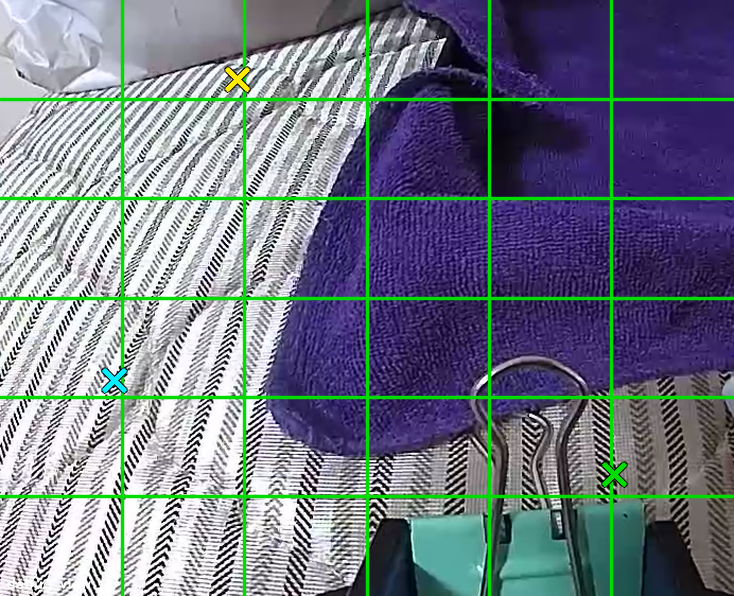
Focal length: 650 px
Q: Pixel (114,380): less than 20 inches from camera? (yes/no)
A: Yes.
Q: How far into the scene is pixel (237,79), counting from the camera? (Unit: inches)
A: Approximately 11.6 inches.
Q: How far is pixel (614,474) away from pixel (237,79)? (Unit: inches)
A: Approximately 9.8 inches.
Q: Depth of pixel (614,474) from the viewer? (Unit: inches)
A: Approximately 4.9 inches.
